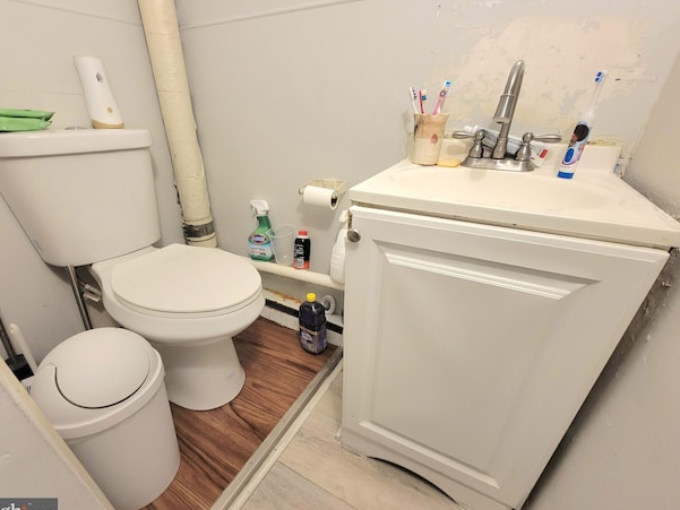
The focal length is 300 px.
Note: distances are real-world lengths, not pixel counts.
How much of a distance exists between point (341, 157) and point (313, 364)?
0.79 meters

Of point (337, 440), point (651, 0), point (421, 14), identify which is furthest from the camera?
point (337, 440)

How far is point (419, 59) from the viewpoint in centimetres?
83

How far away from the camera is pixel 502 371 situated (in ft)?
1.90

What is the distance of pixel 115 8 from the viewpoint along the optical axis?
989 millimetres

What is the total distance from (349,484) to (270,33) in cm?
137

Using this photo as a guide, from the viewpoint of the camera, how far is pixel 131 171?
97cm

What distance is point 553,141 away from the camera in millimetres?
720

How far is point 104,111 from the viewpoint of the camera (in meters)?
0.95

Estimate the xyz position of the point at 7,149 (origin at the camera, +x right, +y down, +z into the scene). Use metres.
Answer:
(-0.83, -0.26, 0.73)

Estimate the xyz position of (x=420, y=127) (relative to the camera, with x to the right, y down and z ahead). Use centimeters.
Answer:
(20, -33, 79)

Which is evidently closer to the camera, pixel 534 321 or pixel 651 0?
pixel 534 321

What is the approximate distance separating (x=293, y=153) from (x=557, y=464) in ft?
3.71

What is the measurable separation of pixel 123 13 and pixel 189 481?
1.48m

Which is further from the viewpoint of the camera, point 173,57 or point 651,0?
point 173,57

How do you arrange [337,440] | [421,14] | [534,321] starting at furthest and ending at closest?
[337,440] > [421,14] > [534,321]

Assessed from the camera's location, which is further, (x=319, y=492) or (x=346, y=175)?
(x=346, y=175)

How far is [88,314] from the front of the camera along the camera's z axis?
109 cm

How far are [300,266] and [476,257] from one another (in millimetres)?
792

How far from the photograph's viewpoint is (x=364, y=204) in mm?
581

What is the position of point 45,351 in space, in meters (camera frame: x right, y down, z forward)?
(-1.02, 0.33, 1.03)

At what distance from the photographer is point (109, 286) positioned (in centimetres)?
87

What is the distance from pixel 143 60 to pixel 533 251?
4.56ft
